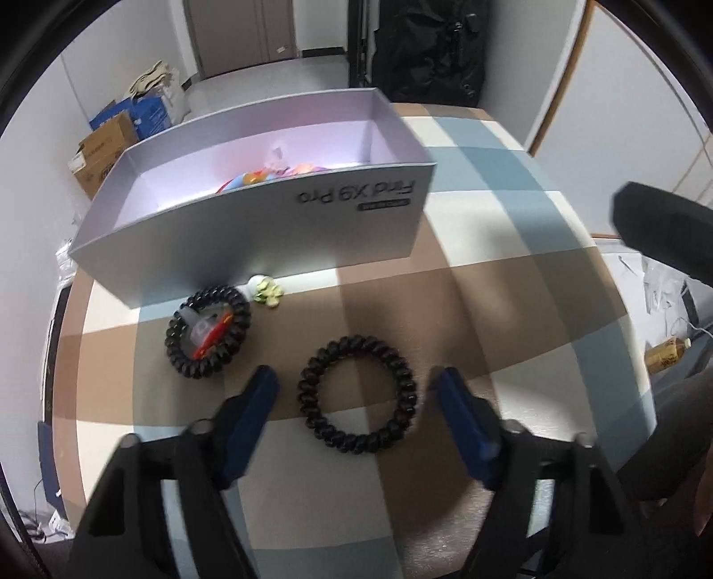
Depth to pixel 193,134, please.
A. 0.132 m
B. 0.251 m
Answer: A
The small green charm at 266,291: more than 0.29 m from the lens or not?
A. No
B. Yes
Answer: A
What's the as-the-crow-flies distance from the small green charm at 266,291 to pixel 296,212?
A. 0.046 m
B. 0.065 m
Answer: A
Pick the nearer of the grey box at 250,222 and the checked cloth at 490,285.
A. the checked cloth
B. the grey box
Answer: B
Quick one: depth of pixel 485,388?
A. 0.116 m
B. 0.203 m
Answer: A
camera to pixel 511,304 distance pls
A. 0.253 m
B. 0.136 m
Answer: B
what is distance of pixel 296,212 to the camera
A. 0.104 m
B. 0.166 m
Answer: A
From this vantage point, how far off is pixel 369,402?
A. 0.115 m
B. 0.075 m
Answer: A
